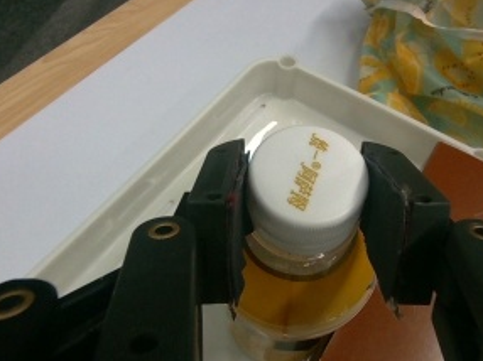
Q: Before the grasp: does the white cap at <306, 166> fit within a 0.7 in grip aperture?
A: no
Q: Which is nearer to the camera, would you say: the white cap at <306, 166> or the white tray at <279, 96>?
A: the white cap
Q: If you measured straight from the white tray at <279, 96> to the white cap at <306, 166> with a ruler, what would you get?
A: 237 mm
